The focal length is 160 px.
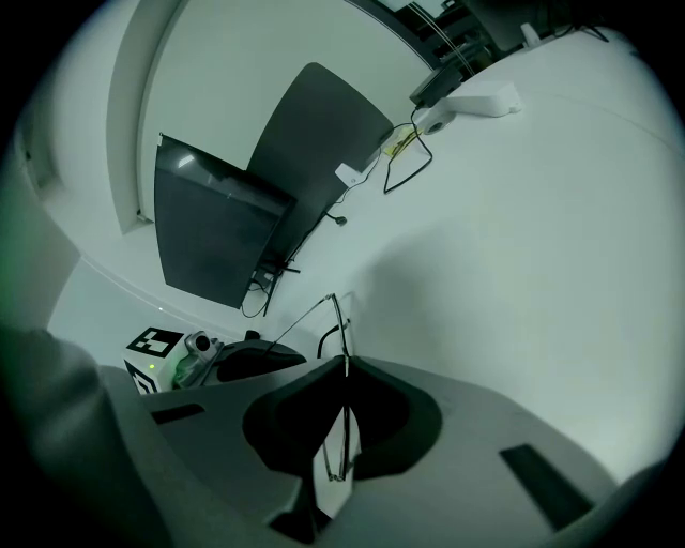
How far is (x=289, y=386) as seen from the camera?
61mm

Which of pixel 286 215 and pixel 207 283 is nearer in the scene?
pixel 286 215

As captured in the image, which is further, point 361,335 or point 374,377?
point 361,335

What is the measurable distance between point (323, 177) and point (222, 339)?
0.963 m

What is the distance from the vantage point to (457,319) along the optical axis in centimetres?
9.7

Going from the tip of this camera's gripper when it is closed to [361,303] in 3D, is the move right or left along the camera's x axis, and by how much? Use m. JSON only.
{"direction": "right", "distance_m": 0.026}

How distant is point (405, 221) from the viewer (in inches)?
7.20

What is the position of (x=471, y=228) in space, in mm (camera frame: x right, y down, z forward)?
(104, -38, 111)

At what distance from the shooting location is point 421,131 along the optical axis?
0.236 meters

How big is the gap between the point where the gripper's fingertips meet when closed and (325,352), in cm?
10.9

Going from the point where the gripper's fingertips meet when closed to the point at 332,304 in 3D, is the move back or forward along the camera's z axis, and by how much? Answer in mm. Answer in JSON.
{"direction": "forward", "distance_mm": 130}

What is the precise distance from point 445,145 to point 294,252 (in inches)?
21.44

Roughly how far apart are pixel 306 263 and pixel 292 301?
0.105m

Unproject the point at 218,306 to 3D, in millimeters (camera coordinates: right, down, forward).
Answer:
(-744, 191, 803)

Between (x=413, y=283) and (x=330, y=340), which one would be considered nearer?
(x=413, y=283)

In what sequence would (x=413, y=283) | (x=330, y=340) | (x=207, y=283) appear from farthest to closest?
1. (x=207, y=283)
2. (x=330, y=340)
3. (x=413, y=283)

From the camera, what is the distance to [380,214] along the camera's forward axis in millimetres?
234

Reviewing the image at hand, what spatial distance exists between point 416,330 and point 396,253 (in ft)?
0.285

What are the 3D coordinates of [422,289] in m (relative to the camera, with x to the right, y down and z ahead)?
(0.066, 0.013, 0.130)

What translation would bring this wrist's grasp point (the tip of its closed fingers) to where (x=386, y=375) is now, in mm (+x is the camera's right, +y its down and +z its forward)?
(29, -1, -32)

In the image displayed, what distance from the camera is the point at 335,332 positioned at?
0.204 m

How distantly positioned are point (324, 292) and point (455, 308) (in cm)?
20.5

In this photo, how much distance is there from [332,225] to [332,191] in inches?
4.38

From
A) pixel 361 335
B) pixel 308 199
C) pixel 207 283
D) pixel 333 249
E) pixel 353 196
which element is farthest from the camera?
pixel 207 283

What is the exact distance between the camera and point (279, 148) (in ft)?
1.025

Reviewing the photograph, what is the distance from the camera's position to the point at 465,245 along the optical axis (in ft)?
0.366

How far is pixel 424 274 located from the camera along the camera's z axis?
0.440 ft
